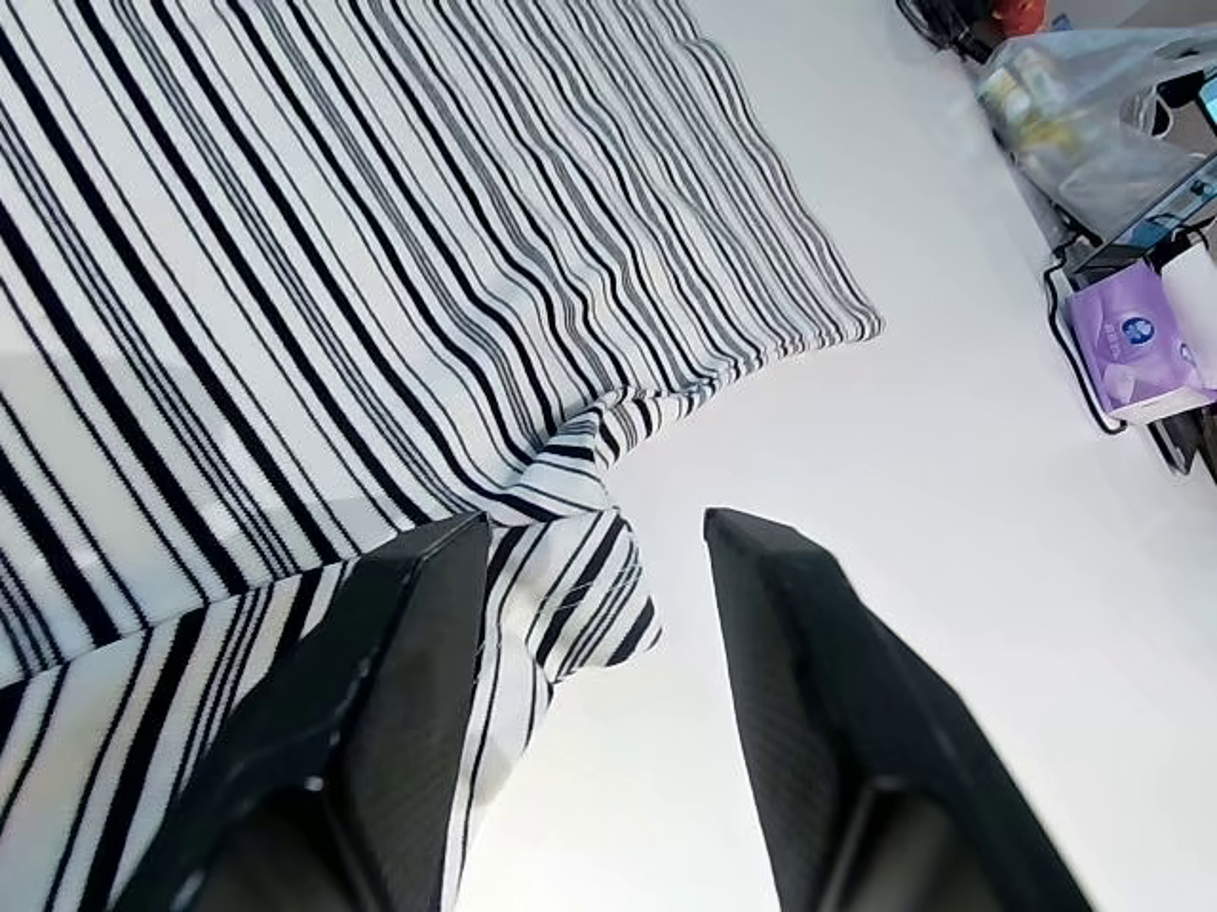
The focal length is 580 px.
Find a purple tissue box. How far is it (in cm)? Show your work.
Location: (1147, 380)
Endpoints: (1102, 282), (1167, 415)
Apparent span = √((1167 − 1102)² + (415 − 282)²) = 148 px
Real span ≈ 13.0 cm
Distance from the camera = focal length × real span / apparent span = 580 × 13.0 / 148 = 50.9 cm
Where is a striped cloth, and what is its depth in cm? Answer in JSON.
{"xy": [369, 270], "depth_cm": 15.9}
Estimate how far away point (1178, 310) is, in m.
0.483
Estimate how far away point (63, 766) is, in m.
0.092
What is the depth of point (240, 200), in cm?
14.4
